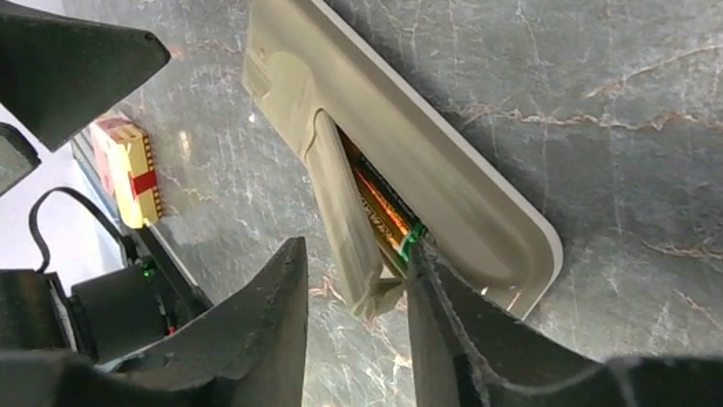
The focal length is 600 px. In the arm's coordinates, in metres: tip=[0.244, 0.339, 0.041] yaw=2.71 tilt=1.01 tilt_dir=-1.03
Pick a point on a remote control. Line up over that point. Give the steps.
Remote control: at (474, 202)
Where the gripper would land: (412, 229)
Error right in the image ~ 0.019 m
Error up in the image ~ 0.013 m
Image right, in the arm's axes = (cos(yaw), sin(yaw)) = (cos(2.71), sin(2.71)) = (-0.908, 0.418)
Image up, in the arm's axes = (-sin(yaw), cos(yaw)) = (-0.418, -0.908)
Move = error right * image right + error up * image up = 0.019 * (-0.908, 0.418) + 0.013 * (-0.418, -0.908) = (-0.023, -0.004) m
New position = tip + move = (0.244, 0.339) + (-0.023, -0.004) = (0.221, 0.335) m
Length of the move = sqrt((-0.023)**2 + (-0.004)**2) = 0.023 m
Lined up already (within 0.02 m)? 0.023 >= 0.02, so no
